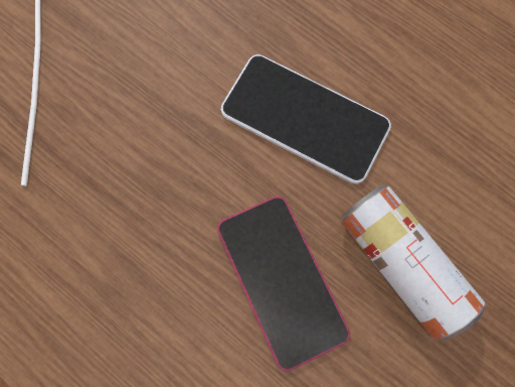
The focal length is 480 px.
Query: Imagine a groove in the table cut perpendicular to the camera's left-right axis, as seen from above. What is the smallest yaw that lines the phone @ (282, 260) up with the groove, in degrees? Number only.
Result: 27
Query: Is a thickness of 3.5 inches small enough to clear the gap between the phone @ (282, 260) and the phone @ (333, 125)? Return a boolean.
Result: False
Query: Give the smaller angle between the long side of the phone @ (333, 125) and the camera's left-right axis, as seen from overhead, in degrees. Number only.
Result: 28
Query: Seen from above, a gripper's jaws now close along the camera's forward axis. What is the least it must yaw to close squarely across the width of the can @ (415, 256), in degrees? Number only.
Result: 54
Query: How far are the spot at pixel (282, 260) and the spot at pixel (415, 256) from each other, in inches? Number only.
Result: 4.6
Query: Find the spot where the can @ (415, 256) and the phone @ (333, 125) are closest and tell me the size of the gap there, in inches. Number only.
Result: 0.6
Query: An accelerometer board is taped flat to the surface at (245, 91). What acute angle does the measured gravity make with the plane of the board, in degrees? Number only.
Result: 90
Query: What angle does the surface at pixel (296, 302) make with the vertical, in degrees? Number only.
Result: 90
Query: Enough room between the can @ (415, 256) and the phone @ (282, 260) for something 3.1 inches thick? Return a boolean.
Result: False
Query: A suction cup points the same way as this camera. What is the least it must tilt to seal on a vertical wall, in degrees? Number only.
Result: 76
